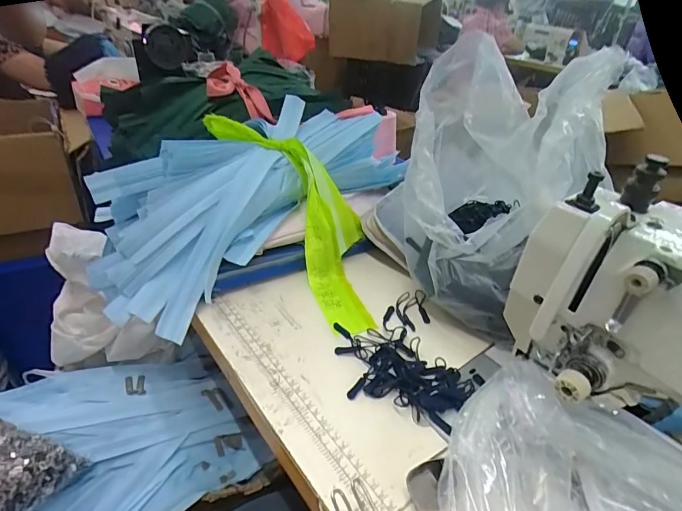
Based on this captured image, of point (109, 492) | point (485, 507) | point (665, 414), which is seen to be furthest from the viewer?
point (109, 492)

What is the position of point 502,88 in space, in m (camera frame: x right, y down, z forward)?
(0.135, -0.139, 0.331)

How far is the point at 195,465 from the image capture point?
58.0cm

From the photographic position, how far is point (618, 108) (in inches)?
39.37

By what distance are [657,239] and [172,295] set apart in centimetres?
44.5

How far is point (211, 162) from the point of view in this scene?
497 millimetres

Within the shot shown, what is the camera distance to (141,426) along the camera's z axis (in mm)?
566

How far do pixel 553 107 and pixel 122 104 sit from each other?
60.6 cm

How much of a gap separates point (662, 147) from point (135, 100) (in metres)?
1.27

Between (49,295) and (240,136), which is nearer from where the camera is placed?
(240,136)

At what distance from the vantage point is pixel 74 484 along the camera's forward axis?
50.8 centimetres

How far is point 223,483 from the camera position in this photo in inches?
23.26

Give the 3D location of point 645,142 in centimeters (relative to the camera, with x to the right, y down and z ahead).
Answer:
(84.2, -31.3, 109.6)

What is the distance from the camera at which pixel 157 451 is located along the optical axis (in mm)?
559

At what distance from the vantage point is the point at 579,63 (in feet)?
1.00

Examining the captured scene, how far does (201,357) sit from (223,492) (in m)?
0.21

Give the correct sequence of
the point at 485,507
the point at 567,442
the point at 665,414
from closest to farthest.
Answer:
the point at 485,507 < the point at 567,442 < the point at 665,414

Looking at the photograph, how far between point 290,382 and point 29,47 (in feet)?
4.22

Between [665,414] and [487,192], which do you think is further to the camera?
[487,192]

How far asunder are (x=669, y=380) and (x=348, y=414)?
0.25 m

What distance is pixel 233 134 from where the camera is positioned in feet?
1.76

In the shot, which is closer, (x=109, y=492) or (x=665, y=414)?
(x=665, y=414)

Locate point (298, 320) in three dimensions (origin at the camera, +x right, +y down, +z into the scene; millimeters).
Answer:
(-51, 78, 476)
